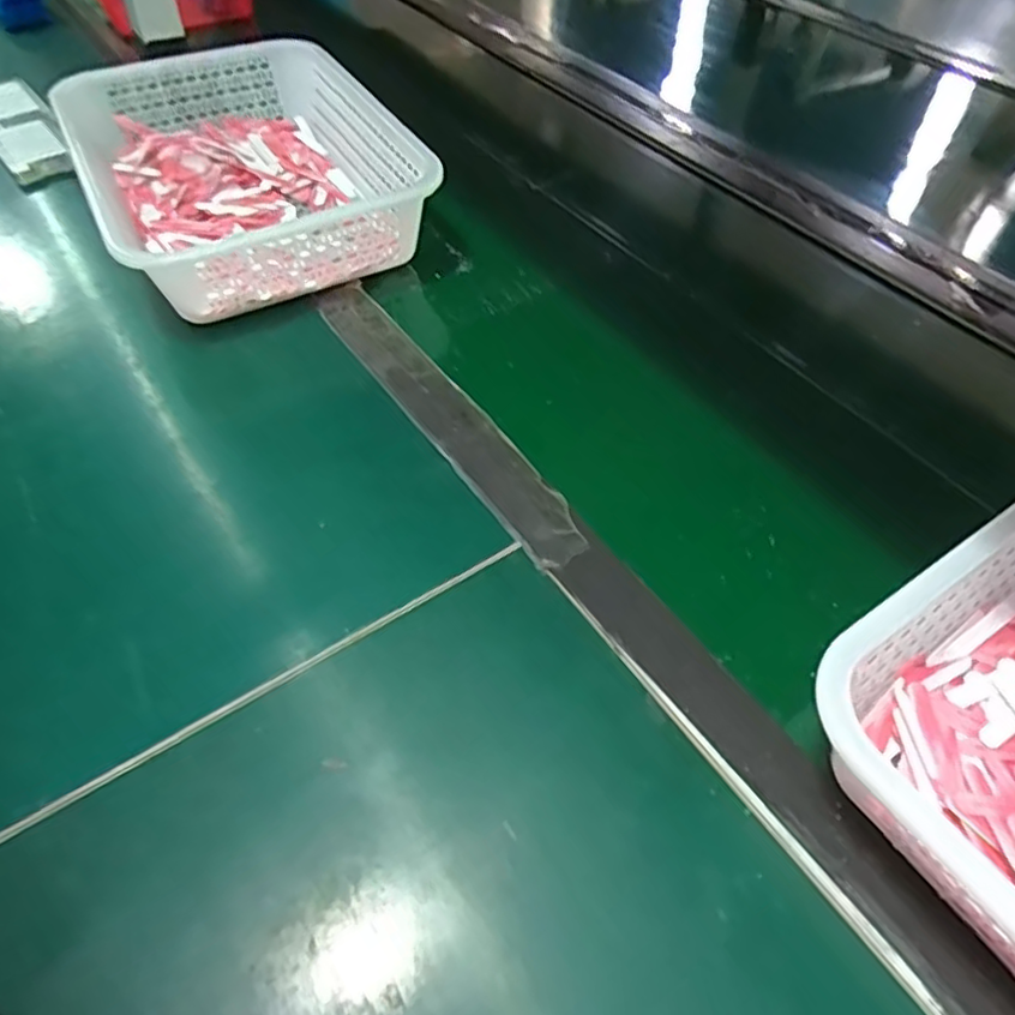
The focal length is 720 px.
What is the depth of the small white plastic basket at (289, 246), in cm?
66.3
